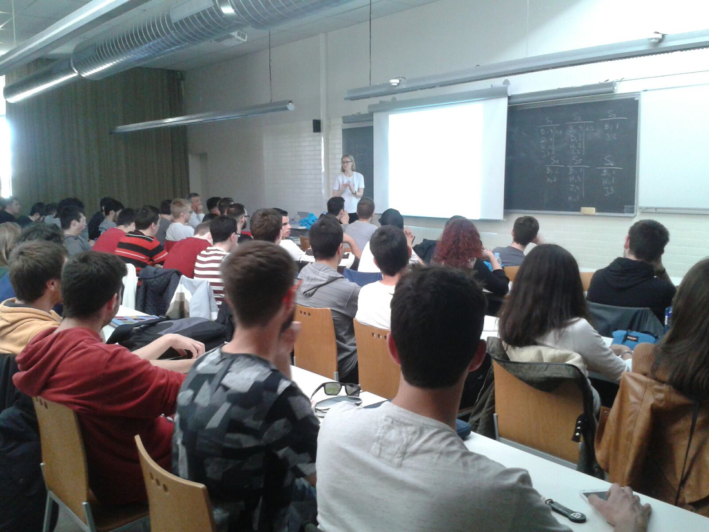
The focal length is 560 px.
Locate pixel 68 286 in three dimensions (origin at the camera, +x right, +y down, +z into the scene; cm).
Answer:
(-94, 7, 183)

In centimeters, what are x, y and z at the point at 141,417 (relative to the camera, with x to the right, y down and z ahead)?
(-65, 47, 170)

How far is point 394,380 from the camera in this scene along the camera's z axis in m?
2.44

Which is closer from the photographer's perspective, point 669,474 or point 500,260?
point 669,474

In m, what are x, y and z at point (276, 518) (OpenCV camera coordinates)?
(-0.19, 0.61, 1.34)

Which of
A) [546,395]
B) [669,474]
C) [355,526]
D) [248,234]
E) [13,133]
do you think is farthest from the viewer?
[13,133]

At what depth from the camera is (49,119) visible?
988 centimetres

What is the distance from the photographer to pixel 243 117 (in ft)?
31.7

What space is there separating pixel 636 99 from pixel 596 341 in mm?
3883

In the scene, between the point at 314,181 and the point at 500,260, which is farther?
the point at 314,181

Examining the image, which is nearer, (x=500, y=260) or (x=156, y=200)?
(x=500, y=260)

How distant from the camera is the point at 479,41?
6316 mm

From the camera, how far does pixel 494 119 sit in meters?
6.12

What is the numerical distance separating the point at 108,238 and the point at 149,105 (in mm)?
6825

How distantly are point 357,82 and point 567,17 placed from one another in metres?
3.12

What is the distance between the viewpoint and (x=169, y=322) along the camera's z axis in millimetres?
2562

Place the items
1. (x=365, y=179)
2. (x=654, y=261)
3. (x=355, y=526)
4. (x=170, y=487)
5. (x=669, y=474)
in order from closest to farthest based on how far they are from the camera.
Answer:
(x=355, y=526) < (x=170, y=487) < (x=669, y=474) < (x=654, y=261) < (x=365, y=179)

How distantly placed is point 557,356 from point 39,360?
171 centimetres

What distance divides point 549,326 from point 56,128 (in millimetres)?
10332

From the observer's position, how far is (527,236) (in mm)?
4234

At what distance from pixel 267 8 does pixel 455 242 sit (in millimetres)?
2051

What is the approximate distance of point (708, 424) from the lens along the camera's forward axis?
148cm

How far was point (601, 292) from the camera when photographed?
3197mm
